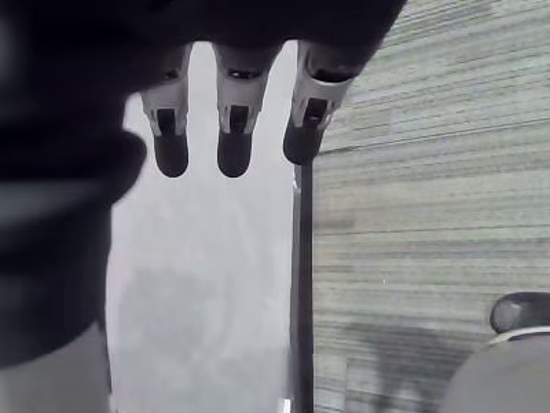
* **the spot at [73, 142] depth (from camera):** 5.3 cm
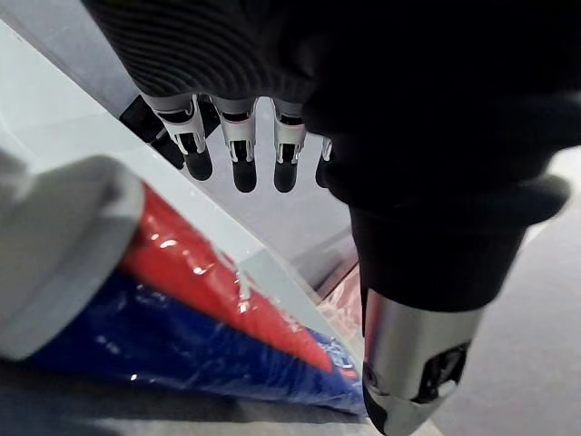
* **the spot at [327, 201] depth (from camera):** 64.2 cm
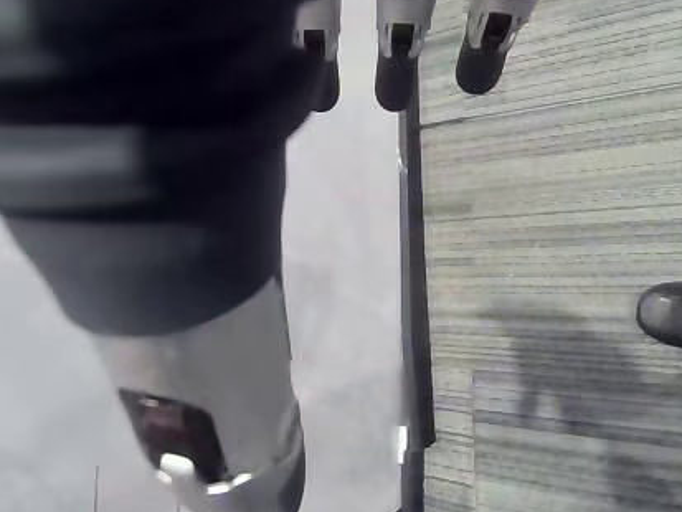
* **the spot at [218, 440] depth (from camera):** 7.5 cm
